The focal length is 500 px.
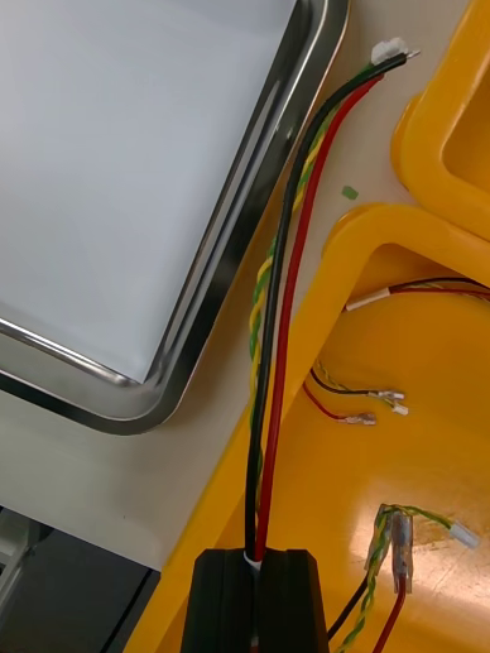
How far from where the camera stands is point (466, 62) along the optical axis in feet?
0.544

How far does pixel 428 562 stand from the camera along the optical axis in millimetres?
319

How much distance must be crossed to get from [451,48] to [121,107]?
15.2 cm

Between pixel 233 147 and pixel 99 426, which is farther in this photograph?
pixel 99 426

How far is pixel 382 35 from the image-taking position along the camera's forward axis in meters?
0.225

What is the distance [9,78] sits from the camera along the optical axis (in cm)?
24.4

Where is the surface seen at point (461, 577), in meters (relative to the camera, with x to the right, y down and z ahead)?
(0.141, 0.164, 0.321)

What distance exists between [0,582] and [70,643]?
118.8 cm

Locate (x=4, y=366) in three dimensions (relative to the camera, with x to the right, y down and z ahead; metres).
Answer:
(-0.129, 0.022, 0.270)

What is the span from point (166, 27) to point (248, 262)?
0.118 m

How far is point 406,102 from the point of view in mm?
234

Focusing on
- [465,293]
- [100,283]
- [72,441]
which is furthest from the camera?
[72,441]

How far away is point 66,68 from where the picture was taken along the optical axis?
0.786ft

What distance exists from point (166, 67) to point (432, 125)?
13.1 centimetres

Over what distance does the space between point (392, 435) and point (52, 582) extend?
147.7cm

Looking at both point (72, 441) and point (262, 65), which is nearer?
point (262, 65)

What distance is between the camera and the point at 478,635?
0.336m

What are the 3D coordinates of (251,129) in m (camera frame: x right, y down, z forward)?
(0.003, -0.095, 0.238)

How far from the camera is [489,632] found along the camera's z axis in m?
0.334

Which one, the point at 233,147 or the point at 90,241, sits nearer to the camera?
the point at 233,147

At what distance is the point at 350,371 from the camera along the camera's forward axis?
0.913ft

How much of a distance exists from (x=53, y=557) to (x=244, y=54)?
4.898ft

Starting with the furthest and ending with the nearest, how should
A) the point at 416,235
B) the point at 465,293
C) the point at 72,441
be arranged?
the point at 72,441
the point at 465,293
the point at 416,235
